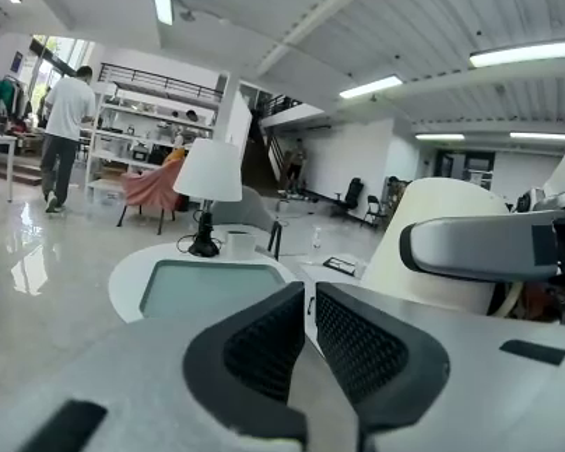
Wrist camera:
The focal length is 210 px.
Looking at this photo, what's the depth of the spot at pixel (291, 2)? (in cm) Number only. 154.0
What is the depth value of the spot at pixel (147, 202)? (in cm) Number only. 218.0
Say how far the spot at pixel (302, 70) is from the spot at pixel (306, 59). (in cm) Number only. 43.1
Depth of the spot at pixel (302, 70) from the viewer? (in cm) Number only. 316.2
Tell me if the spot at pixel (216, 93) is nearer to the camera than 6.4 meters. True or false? True
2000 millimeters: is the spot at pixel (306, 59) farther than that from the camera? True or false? True
